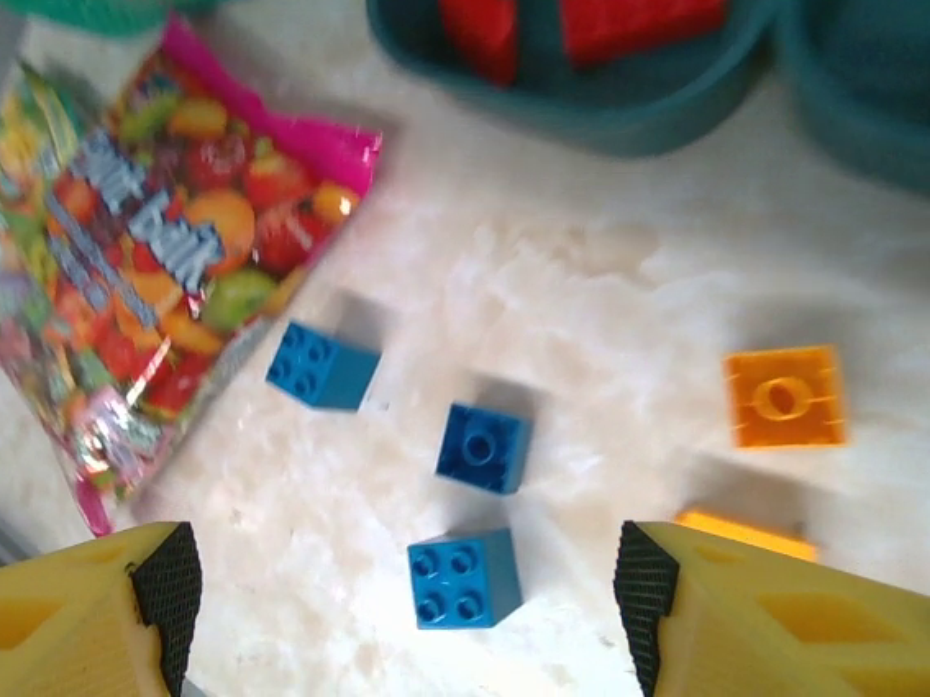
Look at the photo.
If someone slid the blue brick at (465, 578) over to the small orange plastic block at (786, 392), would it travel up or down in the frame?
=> up
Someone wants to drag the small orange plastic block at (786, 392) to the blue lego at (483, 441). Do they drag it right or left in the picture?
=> left
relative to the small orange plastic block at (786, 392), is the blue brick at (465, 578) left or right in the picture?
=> left
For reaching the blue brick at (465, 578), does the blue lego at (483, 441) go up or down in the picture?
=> down
